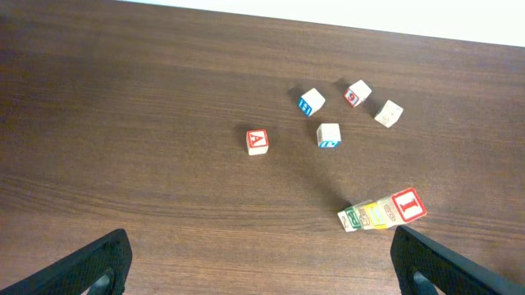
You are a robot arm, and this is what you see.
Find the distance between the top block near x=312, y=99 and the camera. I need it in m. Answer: 0.454 m
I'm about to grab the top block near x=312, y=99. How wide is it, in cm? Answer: 4.2 cm
